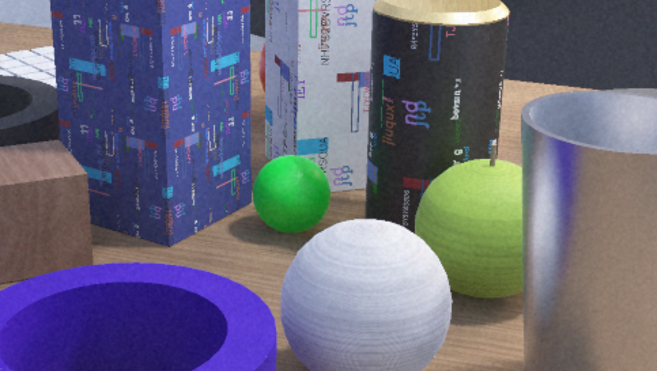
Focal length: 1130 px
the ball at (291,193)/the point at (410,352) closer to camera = The point at (410,352).
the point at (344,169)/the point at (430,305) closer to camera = The point at (430,305).
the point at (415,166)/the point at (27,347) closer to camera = The point at (27,347).
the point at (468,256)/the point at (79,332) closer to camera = The point at (79,332).
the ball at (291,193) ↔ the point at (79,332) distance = 16.4 cm.
